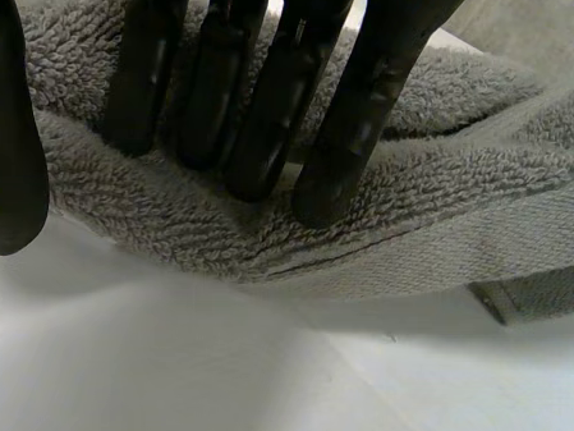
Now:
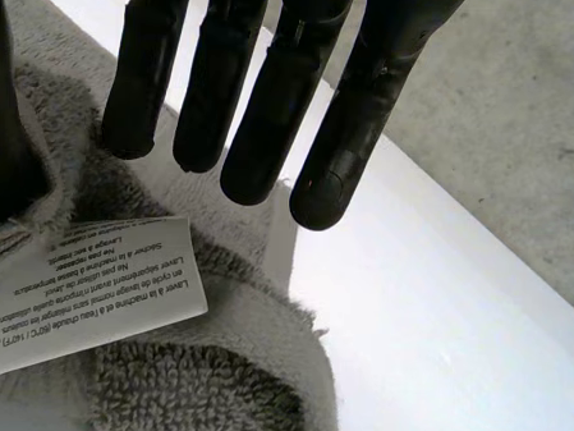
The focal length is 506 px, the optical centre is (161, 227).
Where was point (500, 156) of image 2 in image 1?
out of view
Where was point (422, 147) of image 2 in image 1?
out of view
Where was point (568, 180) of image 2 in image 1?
out of view
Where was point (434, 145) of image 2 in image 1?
out of view
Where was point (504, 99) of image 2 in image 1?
out of view
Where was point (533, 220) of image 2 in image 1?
out of view
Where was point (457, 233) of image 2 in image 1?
out of view
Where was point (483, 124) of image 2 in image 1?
out of view
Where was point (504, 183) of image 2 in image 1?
out of view
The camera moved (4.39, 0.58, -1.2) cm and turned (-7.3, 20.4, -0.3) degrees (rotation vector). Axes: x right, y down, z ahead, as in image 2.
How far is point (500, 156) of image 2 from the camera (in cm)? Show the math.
In image 1: out of view, so can't triangulate
Depth: about 54.7 cm
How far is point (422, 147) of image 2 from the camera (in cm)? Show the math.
In image 1: out of view, so can't triangulate
Depth: about 58.4 cm
